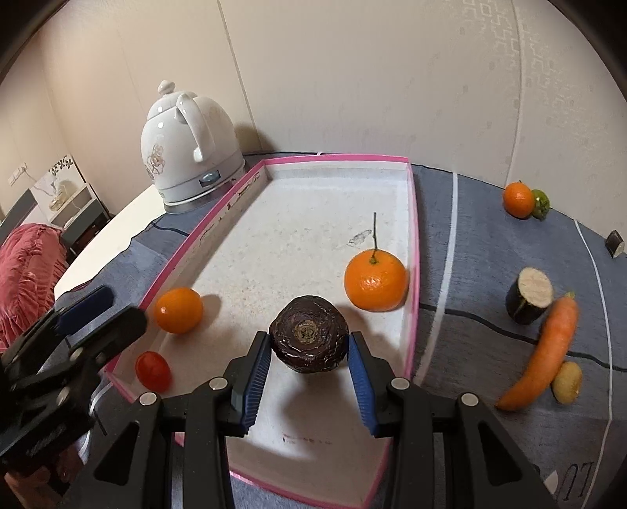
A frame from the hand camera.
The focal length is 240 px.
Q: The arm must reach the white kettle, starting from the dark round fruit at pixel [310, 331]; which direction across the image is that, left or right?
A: left
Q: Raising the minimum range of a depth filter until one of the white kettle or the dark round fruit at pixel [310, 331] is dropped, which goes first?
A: the dark round fruit
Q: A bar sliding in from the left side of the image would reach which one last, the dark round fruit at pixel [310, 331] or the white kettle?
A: the dark round fruit
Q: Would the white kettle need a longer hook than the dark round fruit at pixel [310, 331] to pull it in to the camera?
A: yes
